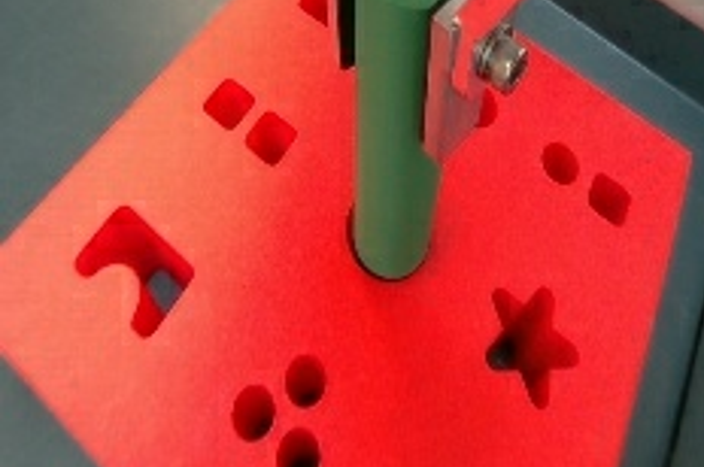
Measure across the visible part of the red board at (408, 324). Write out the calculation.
True size ≈ 23.5 cm
Opposite edges: (82, 163), (627, 432)
Size in the image = √((627 - 82)² + (432 - 163)²) = 608 px
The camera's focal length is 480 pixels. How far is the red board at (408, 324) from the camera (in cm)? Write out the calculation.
Distance = focal length × true size / size in the image = 480 × 23.5 / 608 = 18.6 cm
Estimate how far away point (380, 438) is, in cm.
16.9
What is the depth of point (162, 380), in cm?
16.9
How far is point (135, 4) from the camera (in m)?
0.31
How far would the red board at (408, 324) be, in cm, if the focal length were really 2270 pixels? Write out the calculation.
Distance = focal length × true size / size in the image = 2270 × 23.5 / 608 = 87.7 cm
